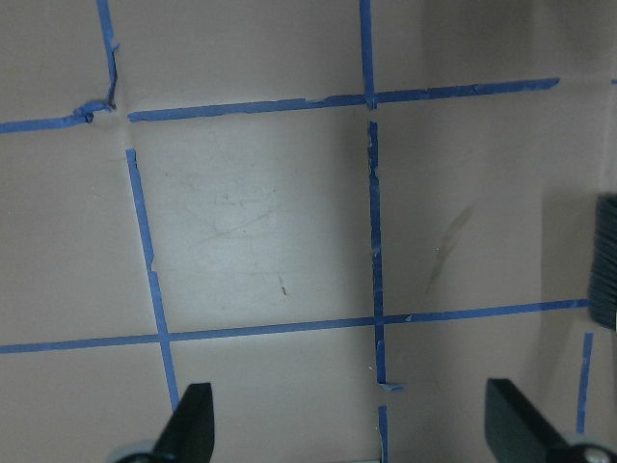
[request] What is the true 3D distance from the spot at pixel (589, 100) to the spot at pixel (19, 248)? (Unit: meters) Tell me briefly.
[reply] Around 0.598 m.
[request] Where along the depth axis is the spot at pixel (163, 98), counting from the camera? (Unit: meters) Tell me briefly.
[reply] It's 0.429 m away.
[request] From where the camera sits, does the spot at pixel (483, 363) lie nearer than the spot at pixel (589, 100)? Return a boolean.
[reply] False
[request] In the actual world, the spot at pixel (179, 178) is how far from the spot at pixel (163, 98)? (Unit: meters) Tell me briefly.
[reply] Around 0.078 m.
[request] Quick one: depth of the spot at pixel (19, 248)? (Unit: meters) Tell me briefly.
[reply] Close to 0.465 m.
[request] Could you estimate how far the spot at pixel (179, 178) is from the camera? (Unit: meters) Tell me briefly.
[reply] The spot at pixel (179, 178) sits about 0.451 m away.
